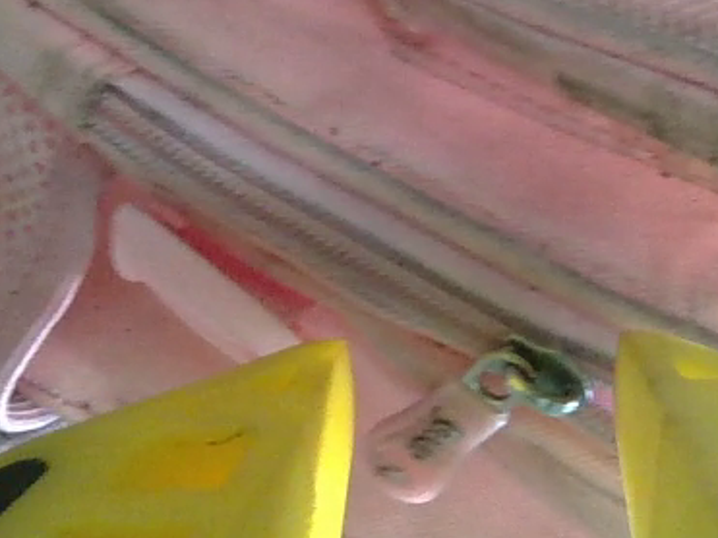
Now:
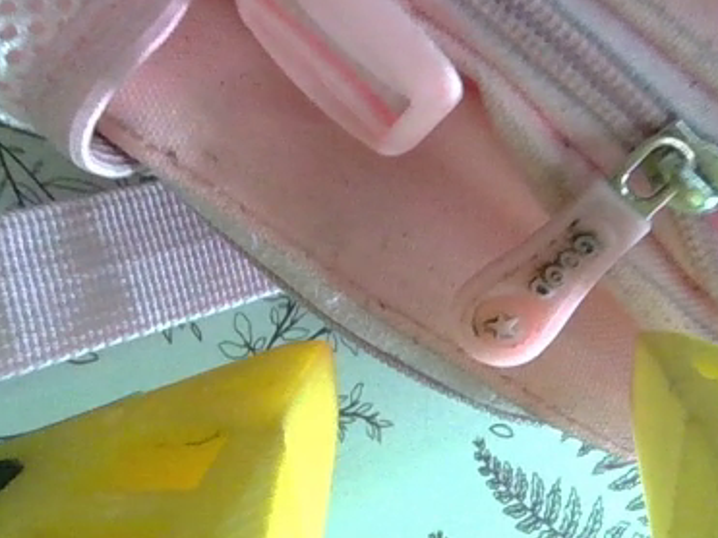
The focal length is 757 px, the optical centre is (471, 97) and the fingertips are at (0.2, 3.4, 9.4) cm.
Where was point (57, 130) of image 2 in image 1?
out of view
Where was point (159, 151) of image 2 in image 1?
[75, 406]
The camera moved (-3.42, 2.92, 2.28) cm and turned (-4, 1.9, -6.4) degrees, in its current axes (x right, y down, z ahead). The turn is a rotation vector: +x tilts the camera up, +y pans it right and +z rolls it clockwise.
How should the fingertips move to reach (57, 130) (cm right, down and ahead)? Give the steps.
In image 1: out of view, so can't triangulate
Depth ≈ 9.9 cm
Right of the camera = (x - centre x) * depth / focal length = (57 - 471) * 9.9 / 757 = -5.4 cm
Down from the camera = (y - centre y) * depth / focal length = (130 - 97) * 9.9 / 757 = 0.4 cm
From the fingertips = (right, down, depth) - fingertips = (-5.4, 0.4, 9.9) - (0.2, 3.4, 9.4) = (-5.6, -3.0, 0.5) cm
Is that point where the fingertips would close? no
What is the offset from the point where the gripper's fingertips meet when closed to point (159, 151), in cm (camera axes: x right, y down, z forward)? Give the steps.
In image 1: (75, 406)
Lens distortion: small
Corrected for the turn = (75, 406) rotated by (4, -1.9, 6.4) degrees = (23, 304)
Parallax in y = 304 - 151 = 153 px
Pixels from centre = 304 - 97 = 207 px
Depth = (focal length * move down - pixels from centre * move ahead) / parallax = (757 * 2.92 - 207 * 2.28) / 153 = (2210.44 - 471.96) / 153 = 1738.48 / 153 = 11.4 cm
Right of the camera = (x - centre x) * depth / focal length = (159 - 471) * 11.4 / 757 = -4.7 cm
Down from the camera = (y - centre y) * depth / focal length = (151 - 97) * 11.4 / 757 = 0.8 cm
From the fingertips = (right, down, depth) - fingertips = (-4.7, 0.8, 11.4) - (0.2, 3.4, 9.4) = (-4.9, -2.6, 2.0) cm
Is that point where the fingertips would close? no
